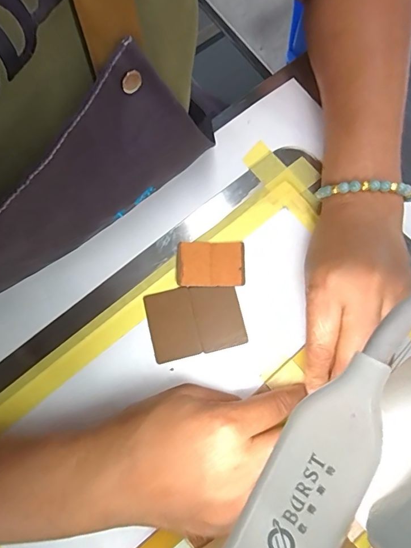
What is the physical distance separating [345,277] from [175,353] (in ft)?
0.451

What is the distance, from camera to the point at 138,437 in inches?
8.96

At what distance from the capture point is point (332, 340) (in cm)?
23.1

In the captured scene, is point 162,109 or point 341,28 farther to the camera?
point 341,28

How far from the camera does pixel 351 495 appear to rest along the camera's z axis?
11.7 cm

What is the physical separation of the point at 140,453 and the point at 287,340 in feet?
0.430

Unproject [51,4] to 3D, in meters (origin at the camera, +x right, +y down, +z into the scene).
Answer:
(-0.070, -0.122, 0.176)

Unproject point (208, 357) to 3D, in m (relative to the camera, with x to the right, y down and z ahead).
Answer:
(0.003, 0.062, 0.293)

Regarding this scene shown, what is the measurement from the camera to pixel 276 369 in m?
0.289

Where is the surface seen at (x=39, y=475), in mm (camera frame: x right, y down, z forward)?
(-89, 109, 214)

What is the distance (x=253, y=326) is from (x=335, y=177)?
0.407 ft

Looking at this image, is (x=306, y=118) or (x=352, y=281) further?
(x=306, y=118)

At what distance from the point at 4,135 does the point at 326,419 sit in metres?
0.187

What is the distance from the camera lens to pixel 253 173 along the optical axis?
320mm

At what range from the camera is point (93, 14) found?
18.1 centimetres

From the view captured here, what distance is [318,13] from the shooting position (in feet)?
0.990

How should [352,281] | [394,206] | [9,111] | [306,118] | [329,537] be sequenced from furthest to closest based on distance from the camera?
[306,118]
[394,206]
[352,281]
[9,111]
[329,537]

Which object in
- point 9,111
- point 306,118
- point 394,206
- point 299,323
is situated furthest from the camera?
point 306,118

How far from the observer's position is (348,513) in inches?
4.57

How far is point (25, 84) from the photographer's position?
186 mm

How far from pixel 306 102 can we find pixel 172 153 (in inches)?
6.08

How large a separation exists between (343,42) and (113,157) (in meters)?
0.196

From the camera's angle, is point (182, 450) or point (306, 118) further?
point (306, 118)
